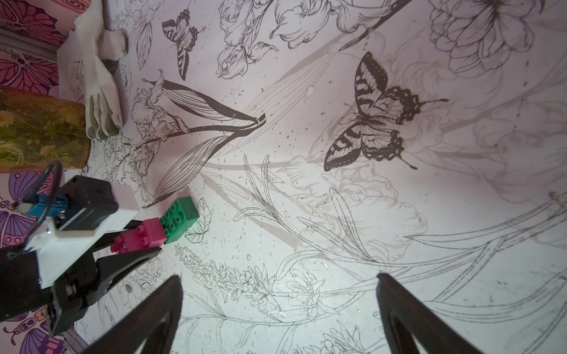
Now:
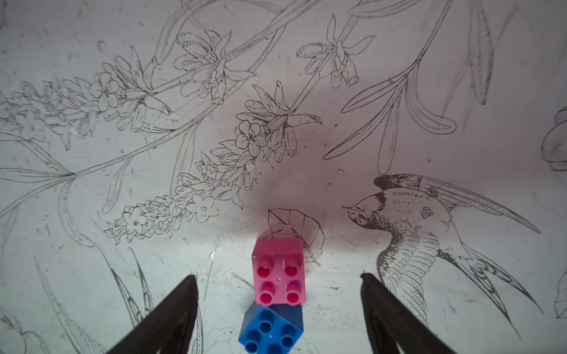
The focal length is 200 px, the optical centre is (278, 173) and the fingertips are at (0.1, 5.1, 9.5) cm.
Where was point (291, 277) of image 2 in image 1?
out of view
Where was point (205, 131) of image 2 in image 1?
[301, 332]
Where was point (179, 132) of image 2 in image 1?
[285, 325]
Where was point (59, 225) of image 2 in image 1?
[215, 339]
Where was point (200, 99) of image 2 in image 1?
[300, 312]
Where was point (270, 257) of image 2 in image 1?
out of view
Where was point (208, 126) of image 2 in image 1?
[303, 331]
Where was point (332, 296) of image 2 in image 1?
out of view
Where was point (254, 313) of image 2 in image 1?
out of view
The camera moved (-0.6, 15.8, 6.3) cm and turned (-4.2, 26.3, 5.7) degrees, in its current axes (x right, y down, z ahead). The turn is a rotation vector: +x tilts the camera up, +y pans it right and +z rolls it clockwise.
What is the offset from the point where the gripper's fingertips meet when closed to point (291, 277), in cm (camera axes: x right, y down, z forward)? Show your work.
Same point in image 1: out of view, so can't triangulate
Depth by eye ≈ 11.9 cm
Right of the camera ≈ 0.7 cm
Down from the camera ≈ 5.8 cm
Offset = (right, down, depth) − fingertips = (0.7, 5.8, 11.9) − (0.1, 5.1, 9.5) = (0.6, 0.7, 2.4) cm
Between the fingers? no
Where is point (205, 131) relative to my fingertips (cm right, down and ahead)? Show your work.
Same point in image 1: (301, 332)
Lens distortion: small, but non-square pixels can throw off triangulation
Depth by eye ≈ 13.3 cm
Right of the camera ≈ -4.9 cm
Down from the camera ≈ -2.6 cm
Offset = (right, down, depth) − fingertips = (-4.9, -2.6, 13.3) − (0.1, 5.1, 9.5) = (-5.0, -7.7, 3.8) cm
Between the fingers? no
